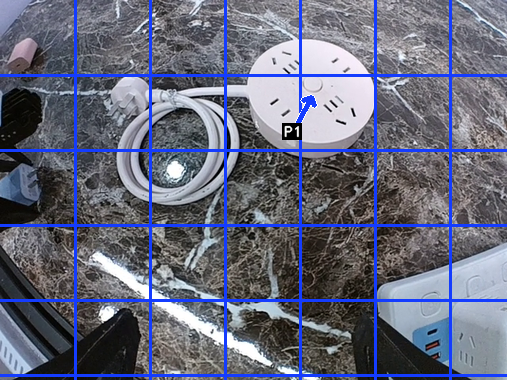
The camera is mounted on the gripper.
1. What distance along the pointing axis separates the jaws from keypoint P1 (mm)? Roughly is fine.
139
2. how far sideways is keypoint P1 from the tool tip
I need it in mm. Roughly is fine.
47 to the right
